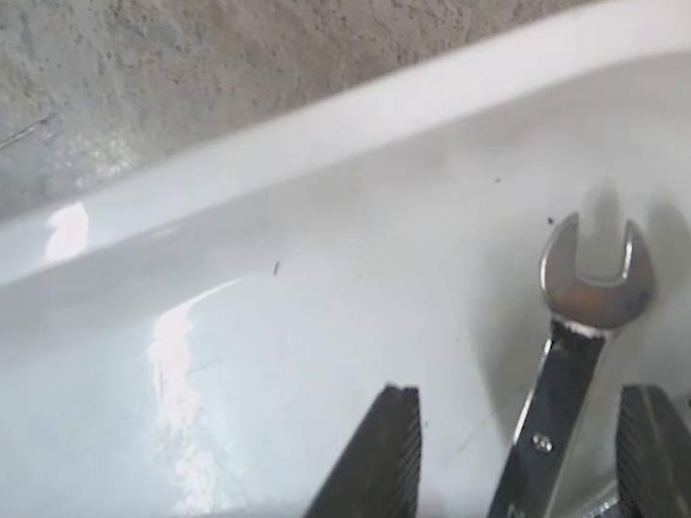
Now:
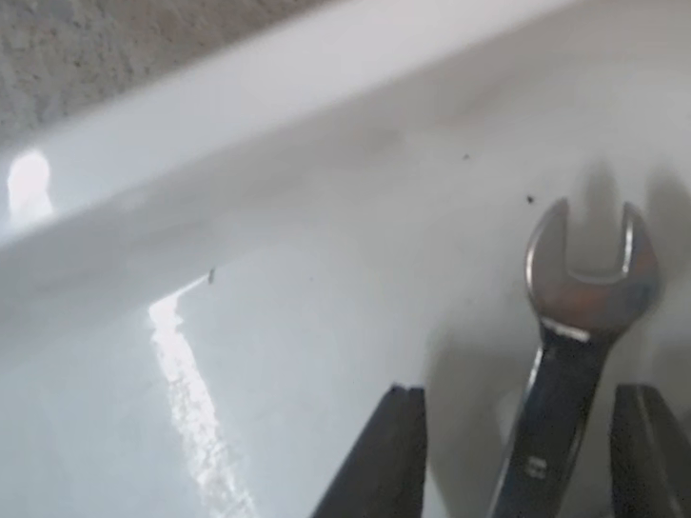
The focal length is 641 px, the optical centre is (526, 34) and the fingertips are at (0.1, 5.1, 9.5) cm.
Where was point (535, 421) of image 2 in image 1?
[542, 402]
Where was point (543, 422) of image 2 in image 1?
[549, 403]
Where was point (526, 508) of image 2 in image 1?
[531, 477]
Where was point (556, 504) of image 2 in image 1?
[556, 472]
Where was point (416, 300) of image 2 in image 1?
[445, 296]
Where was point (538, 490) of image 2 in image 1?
[542, 462]
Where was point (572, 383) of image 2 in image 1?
[575, 370]
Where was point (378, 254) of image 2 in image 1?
[416, 257]
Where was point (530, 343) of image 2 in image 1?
[541, 335]
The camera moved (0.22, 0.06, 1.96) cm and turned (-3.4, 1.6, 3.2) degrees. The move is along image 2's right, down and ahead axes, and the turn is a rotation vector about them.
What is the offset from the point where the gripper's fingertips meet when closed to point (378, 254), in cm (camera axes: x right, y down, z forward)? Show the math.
In image 1: (416, 257)
Lens distortion: small
Without the rotation = (416, 257) rotated by (3.4, -1.6, -3.2) degrees = (411, 222)
Shift in x = 411 - 378 = 33 px
Pixels from centre = 411 - 526 = -115 px
Depth = (focal length * move right - pixels from centre * move ahead) / shift = (641 * 0.22 - (-115) * 1.96) / 33 = (141.02 - (-225.4)) / 33 = 366.42 / 33 = 11.1 cm
Right of the camera: about -2.6 cm
Down from the camera: about 3.5 cm
Offset = (right, down, depth) - fingertips = (-2.6, 3.5, 11.1) - (0.1, 5.1, 9.5) = (-2.7, -1.6, 1.6) cm
Between the fingers? no
